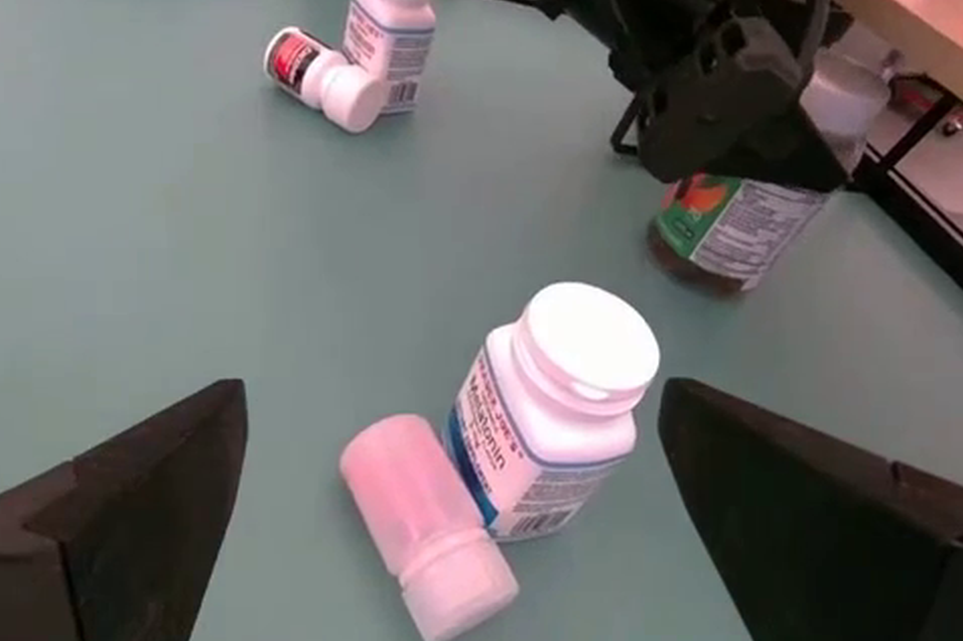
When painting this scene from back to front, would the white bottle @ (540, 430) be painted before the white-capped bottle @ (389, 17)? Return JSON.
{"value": "no"}
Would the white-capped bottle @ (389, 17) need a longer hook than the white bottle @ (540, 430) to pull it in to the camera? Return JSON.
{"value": "yes"}
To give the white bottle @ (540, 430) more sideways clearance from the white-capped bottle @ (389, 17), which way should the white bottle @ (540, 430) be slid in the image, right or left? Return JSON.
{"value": "right"}
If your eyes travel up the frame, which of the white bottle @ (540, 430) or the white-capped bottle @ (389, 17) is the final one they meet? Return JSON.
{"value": "the white-capped bottle"}
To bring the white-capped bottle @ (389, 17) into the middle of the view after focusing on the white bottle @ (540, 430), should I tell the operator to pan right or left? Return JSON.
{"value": "left"}
